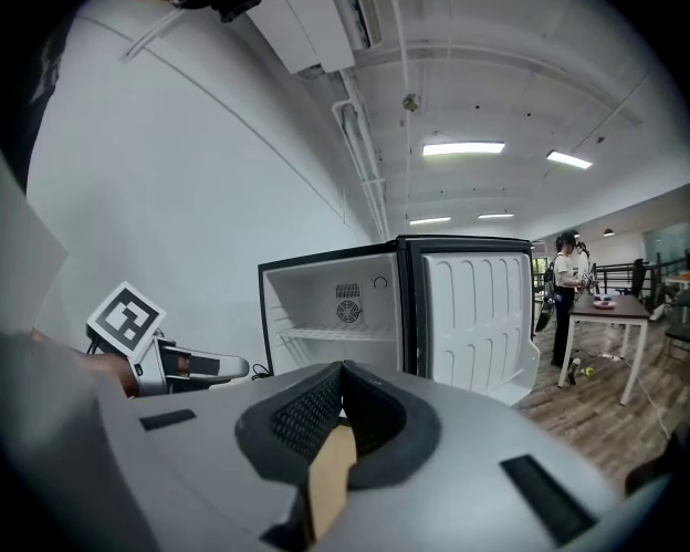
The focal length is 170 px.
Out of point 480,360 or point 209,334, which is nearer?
point 480,360

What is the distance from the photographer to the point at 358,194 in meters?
3.12

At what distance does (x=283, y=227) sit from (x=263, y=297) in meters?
0.71

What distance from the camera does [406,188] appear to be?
3537mm

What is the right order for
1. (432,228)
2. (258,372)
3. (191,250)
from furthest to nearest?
1. (432,228)
2. (258,372)
3. (191,250)

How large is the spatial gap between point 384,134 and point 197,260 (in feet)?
9.77

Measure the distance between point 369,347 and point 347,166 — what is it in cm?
292.2

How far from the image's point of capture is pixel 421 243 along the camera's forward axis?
10.85 inches

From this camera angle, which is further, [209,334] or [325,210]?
[325,210]

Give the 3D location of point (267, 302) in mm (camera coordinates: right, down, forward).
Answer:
(-224, 76, 451)

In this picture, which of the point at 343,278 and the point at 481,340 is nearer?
the point at 481,340

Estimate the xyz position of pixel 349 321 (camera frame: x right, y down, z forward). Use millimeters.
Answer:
(17, 155, 558)

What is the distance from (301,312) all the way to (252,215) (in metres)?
0.58

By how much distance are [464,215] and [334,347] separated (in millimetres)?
5000

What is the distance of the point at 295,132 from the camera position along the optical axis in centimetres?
116.8

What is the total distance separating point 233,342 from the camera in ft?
1.99

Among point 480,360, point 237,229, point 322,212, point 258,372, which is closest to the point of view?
point 480,360

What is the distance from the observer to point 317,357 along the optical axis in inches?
24.06

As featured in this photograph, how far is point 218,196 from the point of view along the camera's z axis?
1.896ft

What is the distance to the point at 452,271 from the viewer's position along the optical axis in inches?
11.29

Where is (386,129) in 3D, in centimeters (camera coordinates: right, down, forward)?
(63.7, -226.2, 205.6)

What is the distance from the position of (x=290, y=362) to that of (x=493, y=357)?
1.890 ft

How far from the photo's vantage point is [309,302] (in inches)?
24.35
